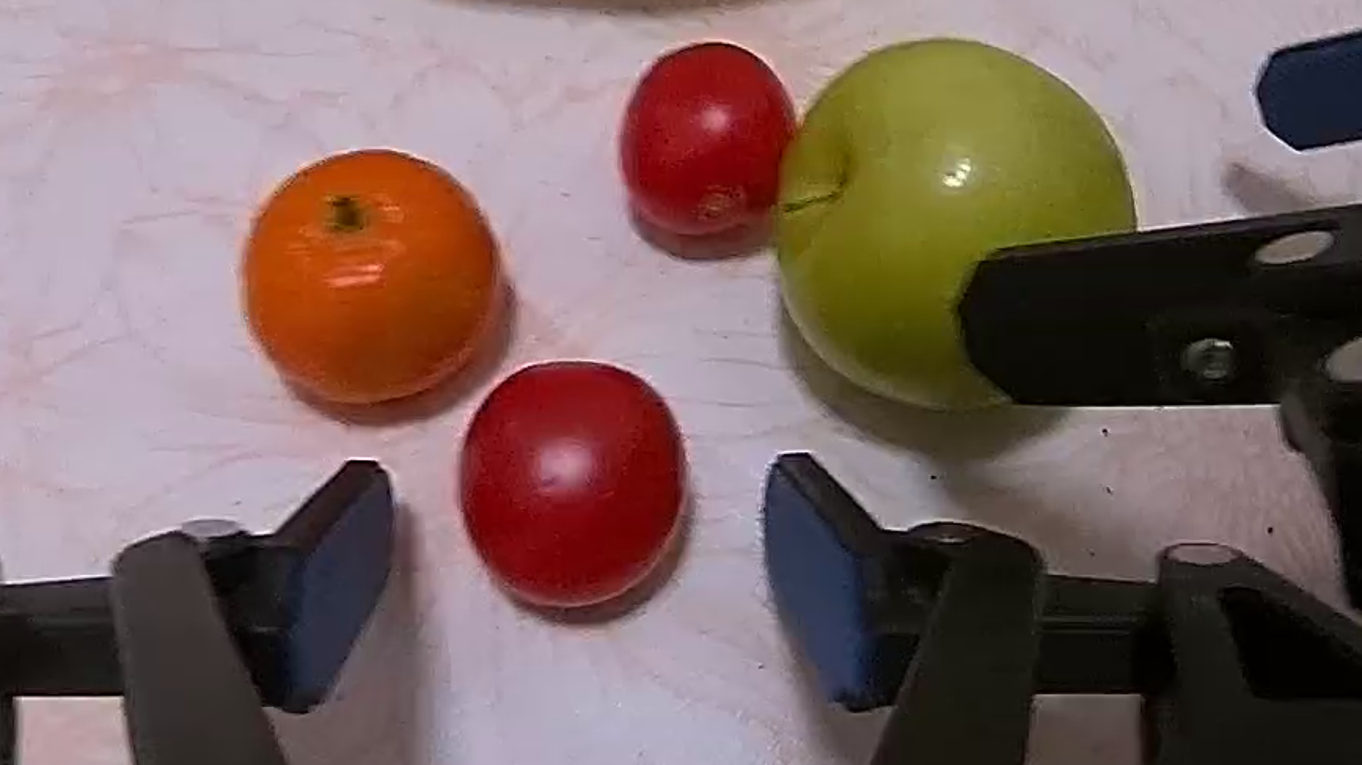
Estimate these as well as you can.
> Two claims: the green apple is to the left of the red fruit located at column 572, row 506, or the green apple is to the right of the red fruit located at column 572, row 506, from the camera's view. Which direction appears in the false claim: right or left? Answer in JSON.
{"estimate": "left"}
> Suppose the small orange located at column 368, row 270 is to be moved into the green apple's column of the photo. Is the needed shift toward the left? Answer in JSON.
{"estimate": "no"}
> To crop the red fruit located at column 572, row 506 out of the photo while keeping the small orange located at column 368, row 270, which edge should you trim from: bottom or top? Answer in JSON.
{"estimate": "bottom"}
